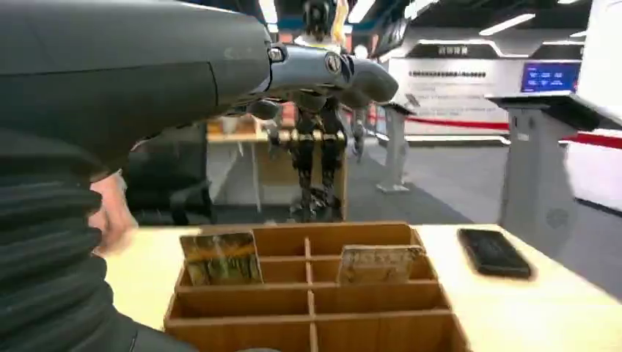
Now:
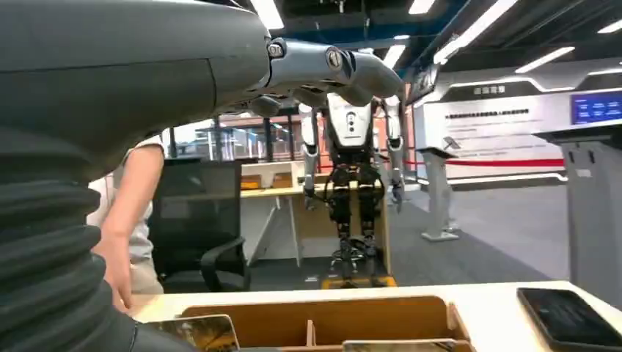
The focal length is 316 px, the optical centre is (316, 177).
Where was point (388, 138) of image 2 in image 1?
hidden
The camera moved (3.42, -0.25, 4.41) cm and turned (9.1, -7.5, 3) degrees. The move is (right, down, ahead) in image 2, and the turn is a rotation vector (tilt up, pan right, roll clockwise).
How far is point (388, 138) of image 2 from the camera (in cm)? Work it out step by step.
Same point in image 1: hidden, so can't triangulate
Depth ≈ 201.8 cm
